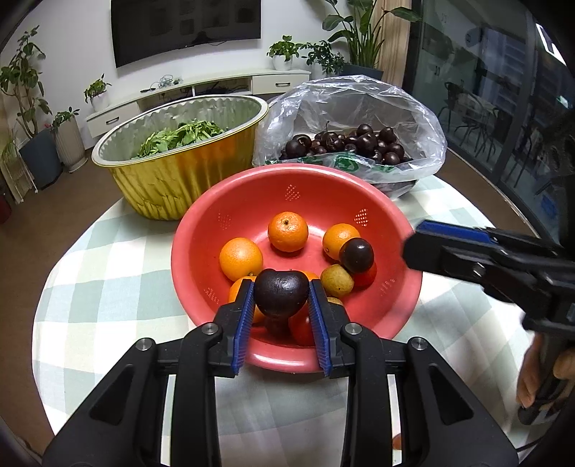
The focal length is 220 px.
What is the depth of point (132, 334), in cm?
15.3
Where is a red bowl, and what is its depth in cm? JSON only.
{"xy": [395, 230], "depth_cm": 17.5}
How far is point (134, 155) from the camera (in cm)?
29.8
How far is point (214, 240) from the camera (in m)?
0.195
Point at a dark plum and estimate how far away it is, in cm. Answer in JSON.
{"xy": [281, 292], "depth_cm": 11.0}
